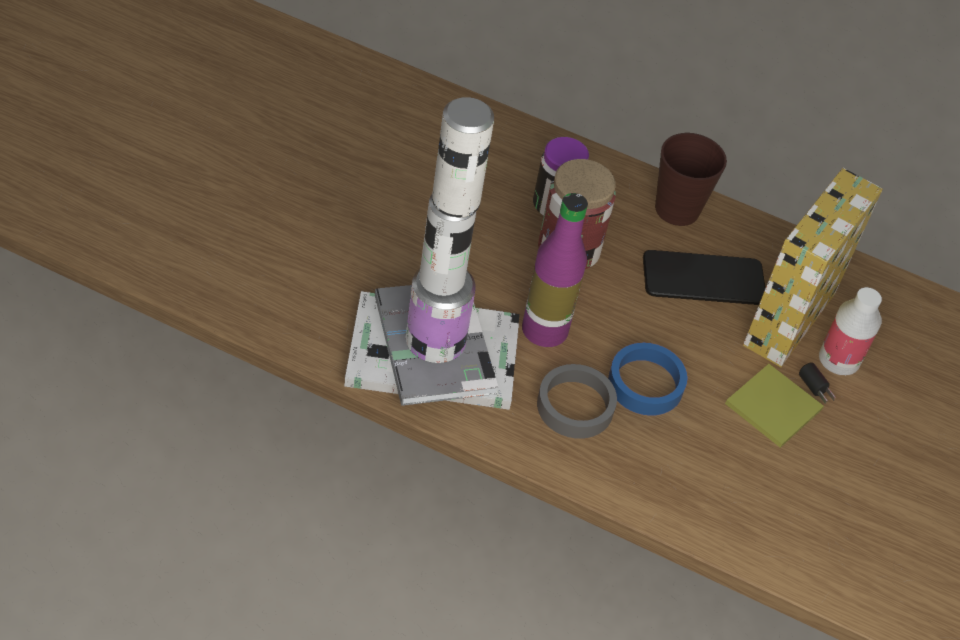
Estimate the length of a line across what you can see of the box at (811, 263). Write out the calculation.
Real size ≈ 25.6 cm
Endpoints: (767, 359), (853, 173)
Apparent size = √((853 − 767)² + (359 − 173)²) = 205 px
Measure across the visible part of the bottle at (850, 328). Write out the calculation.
Real size ≈ 5.3 cm
Endpoints: (833, 320), (872, 340)
Apparent size = √((872 − 833)² + (340 − 320)²) = 44 px
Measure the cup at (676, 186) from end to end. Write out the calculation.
Real size ≈ 12.4 cm
Endpoints: (660, 217), (705, 136)
Apparent size = √((705 − 660)² + (217 − 136)²) = 93 px
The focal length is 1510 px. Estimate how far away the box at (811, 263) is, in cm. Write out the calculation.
Depth = focal length × real size / apparent size = 1510 × 25.6 / 205 = 188.6 cm
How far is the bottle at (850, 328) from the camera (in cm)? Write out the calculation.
Depth = focal length × real size / apparent size = 1510 × 5.3 / 44 = 181.9 cm
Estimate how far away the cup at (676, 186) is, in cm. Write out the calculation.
Depth = focal length × real size / apparent size = 1510 × 12.4 / 93 = 201.3 cm
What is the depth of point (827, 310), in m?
1.988
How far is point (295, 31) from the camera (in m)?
2.219
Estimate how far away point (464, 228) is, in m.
1.654
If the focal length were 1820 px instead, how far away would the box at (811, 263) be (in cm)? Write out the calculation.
Depth = focal length × real size / apparent size = 1820 × 25.6 / 205 = 227.3 cm
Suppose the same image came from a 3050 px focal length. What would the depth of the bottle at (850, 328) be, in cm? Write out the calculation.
Depth = focal length × real size / apparent size = 3050 × 5.3 / 44 = 367.4 cm
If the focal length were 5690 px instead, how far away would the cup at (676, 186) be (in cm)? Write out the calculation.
Depth = focal length × real size / apparent size = 5690 × 12.4 / 93 = 758.7 cm
